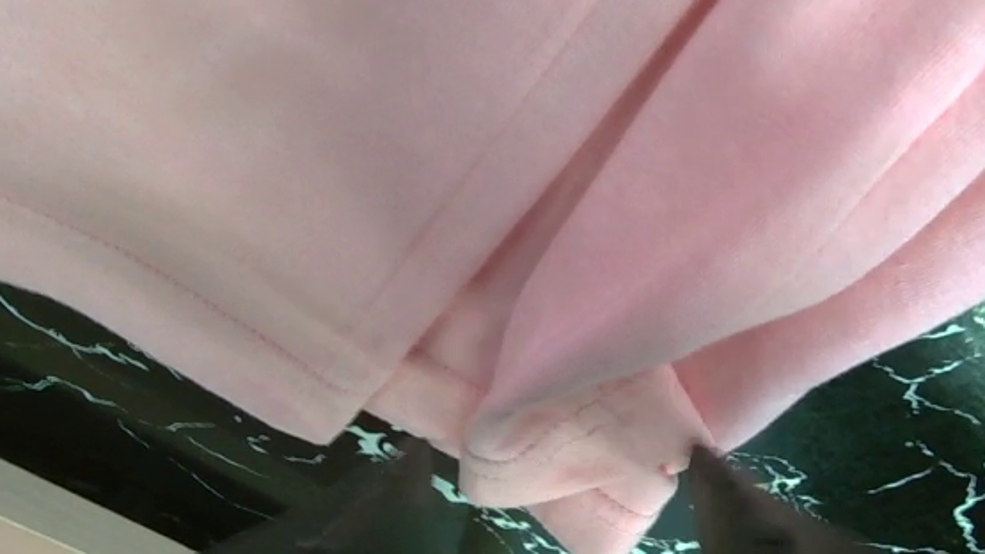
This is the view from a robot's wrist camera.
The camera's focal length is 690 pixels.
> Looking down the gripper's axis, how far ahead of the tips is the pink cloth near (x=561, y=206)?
2.6 cm
